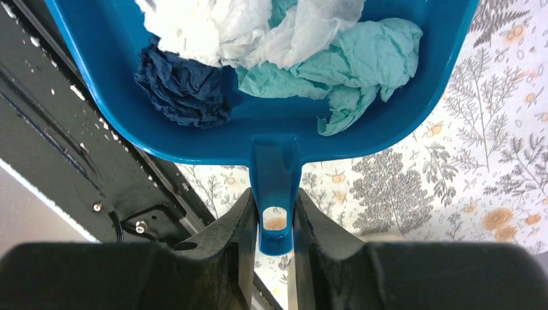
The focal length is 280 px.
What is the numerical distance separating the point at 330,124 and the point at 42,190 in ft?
1.156

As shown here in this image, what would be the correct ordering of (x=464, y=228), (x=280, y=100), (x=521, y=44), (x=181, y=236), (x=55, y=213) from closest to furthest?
(x=181, y=236)
(x=280, y=100)
(x=521, y=44)
(x=55, y=213)
(x=464, y=228)

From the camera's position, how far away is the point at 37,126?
27.3cm

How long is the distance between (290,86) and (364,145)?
35mm

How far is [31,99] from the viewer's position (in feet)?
0.853

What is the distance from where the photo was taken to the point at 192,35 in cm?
9.1

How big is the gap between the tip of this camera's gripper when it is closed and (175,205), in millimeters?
229

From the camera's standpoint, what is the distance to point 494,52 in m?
0.263

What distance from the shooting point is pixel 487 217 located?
38.1 cm

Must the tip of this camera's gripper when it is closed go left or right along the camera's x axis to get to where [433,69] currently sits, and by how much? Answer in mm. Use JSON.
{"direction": "right", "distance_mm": 53}

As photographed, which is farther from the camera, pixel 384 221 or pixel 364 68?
pixel 384 221

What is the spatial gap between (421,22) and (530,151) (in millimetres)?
343

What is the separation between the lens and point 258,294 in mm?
445

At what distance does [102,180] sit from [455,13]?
344mm

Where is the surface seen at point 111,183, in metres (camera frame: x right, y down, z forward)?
(-0.186, 0.029, 0.313)

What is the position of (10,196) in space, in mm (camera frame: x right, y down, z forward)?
(-302, 44, 313)

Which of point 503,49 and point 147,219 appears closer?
point 503,49

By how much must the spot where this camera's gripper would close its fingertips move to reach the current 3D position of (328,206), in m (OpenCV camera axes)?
(0.066, 0.043, 0.204)

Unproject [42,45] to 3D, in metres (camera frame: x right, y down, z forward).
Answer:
(-0.202, -0.097, 0.239)

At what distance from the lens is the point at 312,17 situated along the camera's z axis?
0.082 metres

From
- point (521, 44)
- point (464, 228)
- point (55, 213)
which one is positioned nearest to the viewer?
point (521, 44)

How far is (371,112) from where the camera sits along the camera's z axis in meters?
0.111

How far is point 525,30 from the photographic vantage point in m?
0.254

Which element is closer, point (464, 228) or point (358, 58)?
point (358, 58)

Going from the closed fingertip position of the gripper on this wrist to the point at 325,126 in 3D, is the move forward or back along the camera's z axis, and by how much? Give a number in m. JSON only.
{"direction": "back", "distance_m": 0.040}

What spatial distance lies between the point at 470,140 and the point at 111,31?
0.354 m
